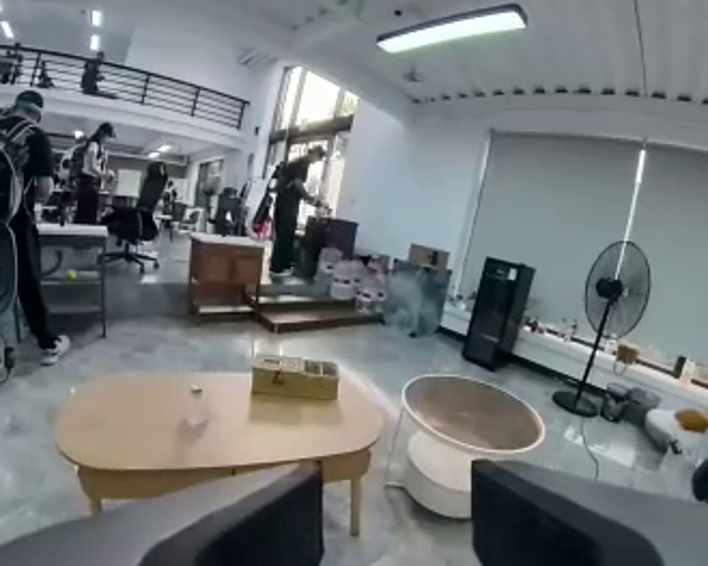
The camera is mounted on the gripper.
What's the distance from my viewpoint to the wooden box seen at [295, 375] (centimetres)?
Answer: Roughly 117.6 centimetres
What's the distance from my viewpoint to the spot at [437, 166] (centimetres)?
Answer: Roughly 429.4 centimetres
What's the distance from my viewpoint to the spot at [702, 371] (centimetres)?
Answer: Roughly 202.0 centimetres
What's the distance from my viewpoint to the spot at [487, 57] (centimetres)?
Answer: Roughly 274.6 centimetres
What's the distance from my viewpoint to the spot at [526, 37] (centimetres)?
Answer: Roughly 222.4 centimetres
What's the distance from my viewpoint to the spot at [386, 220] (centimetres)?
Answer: Roughly 494.5 centimetres
